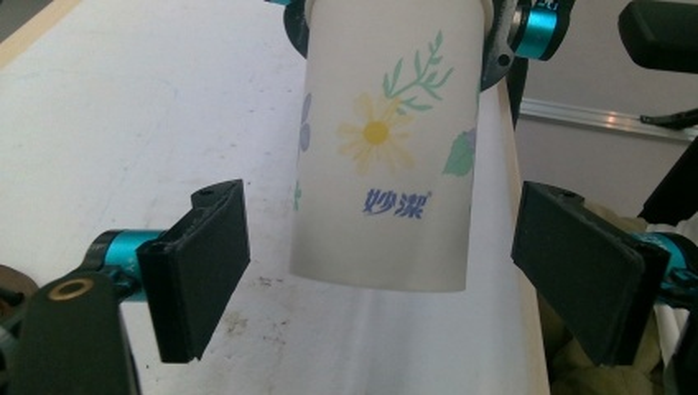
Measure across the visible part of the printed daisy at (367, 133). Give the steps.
Actual span: about 1.8 cm
Edges: (339, 135), (407, 132)
Span in the image = sqrt((407 - 339)^2 + (135 - 132)^2) = 68 px
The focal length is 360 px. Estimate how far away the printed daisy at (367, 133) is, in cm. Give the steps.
Depth = focal length * actual span / span in the image = 360 * 1.8 / 68 = 9.5 cm
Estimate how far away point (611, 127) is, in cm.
113.7
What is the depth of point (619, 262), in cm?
6.6
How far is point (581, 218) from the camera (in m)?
0.08
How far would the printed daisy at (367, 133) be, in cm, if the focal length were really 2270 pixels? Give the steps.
Depth = focal length * actual span / span in the image = 2270 * 1.8 / 68 = 60.1 cm
